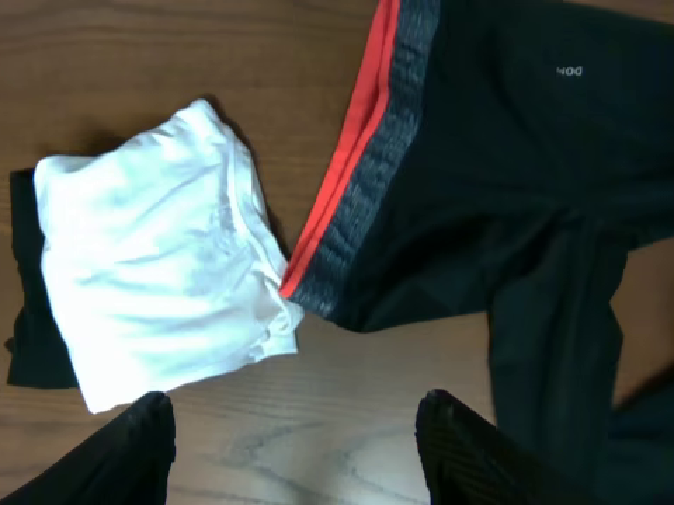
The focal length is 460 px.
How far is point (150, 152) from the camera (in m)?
0.400
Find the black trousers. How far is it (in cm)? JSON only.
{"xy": [538, 153], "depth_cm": 42.2}
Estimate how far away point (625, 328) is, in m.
0.408
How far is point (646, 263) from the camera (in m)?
0.411
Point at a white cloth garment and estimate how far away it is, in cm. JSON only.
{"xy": [163, 264], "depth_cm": 37.7}
